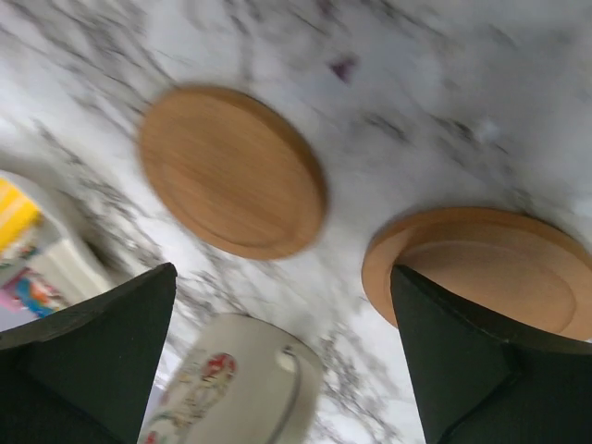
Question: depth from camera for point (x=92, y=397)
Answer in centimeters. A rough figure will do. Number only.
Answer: 9

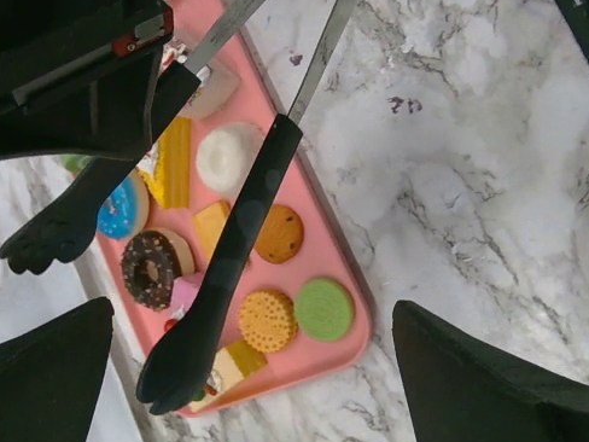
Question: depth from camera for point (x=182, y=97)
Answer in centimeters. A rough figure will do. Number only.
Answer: 20

